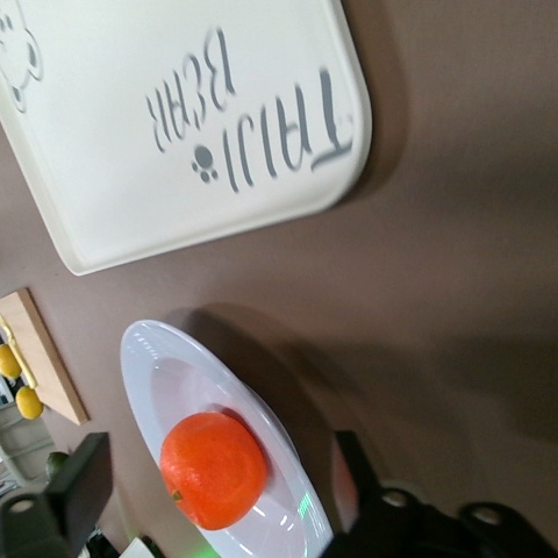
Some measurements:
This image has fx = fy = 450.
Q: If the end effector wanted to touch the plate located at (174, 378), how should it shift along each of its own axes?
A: left 4 cm, down 3 cm, forward 17 cm
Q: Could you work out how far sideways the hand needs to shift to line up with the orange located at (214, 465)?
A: left 1 cm
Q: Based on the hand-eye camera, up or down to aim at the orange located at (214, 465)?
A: down
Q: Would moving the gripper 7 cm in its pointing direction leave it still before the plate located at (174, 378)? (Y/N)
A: Y
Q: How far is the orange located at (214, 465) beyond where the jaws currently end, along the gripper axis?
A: 11 cm
